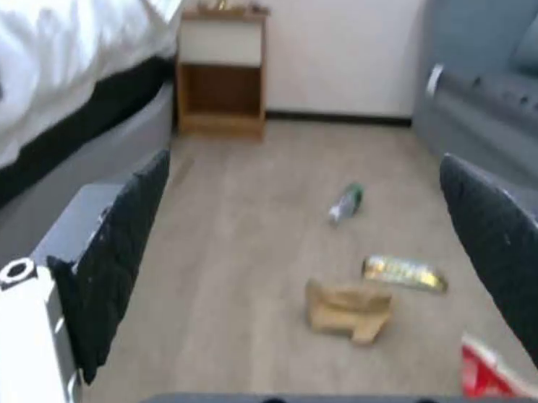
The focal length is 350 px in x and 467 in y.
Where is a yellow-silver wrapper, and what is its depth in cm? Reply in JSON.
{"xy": [404, 273], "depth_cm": 91.5}
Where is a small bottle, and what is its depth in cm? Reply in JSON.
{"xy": [346, 201], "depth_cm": 114.6}
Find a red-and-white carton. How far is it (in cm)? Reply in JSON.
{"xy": [492, 375], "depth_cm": 60.3}
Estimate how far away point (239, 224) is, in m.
1.10
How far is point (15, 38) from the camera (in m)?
0.62
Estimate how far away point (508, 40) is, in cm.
170.6
